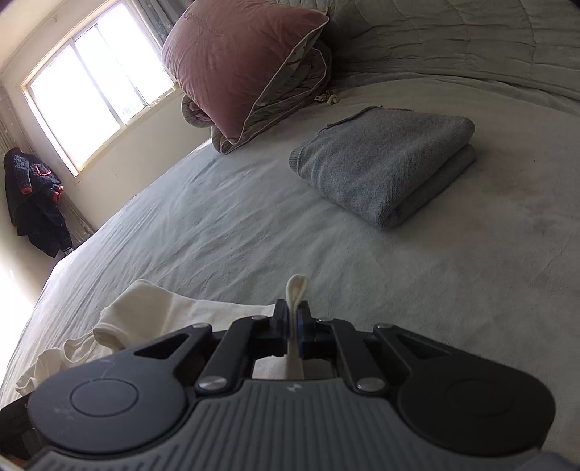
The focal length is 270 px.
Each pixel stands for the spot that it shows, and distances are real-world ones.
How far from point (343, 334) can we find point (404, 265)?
0.13 metres

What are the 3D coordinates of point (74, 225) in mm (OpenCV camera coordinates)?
(-2116, -144, 1987)

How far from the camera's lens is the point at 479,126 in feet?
0.82

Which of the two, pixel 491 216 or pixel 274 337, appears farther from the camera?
pixel 491 216

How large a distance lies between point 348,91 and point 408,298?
2.084 ft

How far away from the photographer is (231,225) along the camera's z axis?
0.38 meters

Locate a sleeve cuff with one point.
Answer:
(295, 286)

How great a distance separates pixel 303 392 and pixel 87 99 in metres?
2.89

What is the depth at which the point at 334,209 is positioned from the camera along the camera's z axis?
0.963 feet

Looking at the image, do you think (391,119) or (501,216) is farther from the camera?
(391,119)

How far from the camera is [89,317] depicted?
43.2cm

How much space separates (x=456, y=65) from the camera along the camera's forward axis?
0.34 meters

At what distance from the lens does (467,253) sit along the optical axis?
165 mm

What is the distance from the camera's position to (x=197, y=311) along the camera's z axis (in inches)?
9.63

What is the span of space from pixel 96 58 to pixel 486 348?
3.01 metres

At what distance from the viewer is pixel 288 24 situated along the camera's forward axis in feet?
1.49

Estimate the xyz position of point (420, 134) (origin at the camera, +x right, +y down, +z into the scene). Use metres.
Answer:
(0.129, -0.107, 0.236)

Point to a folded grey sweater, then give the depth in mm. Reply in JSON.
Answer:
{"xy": [388, 167], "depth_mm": 224}

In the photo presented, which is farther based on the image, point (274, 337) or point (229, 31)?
point (229, 31)
